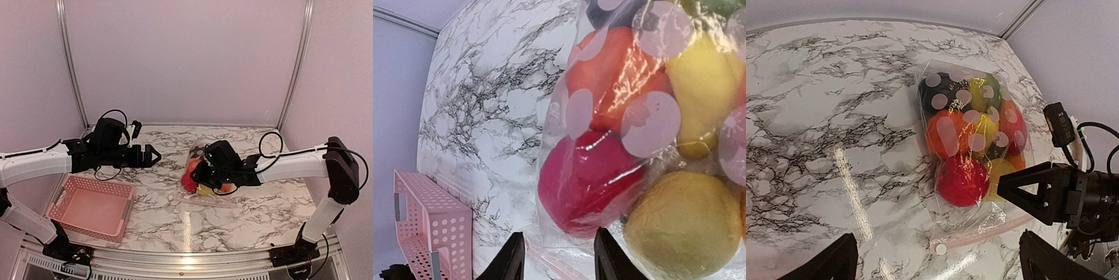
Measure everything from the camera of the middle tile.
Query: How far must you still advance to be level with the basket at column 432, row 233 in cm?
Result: Roughly 7.7 centimetres ahead of the tips.
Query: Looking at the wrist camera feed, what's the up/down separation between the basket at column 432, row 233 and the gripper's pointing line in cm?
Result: Should be 12.7 centimetres down.
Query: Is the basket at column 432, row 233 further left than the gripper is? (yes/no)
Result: Yes
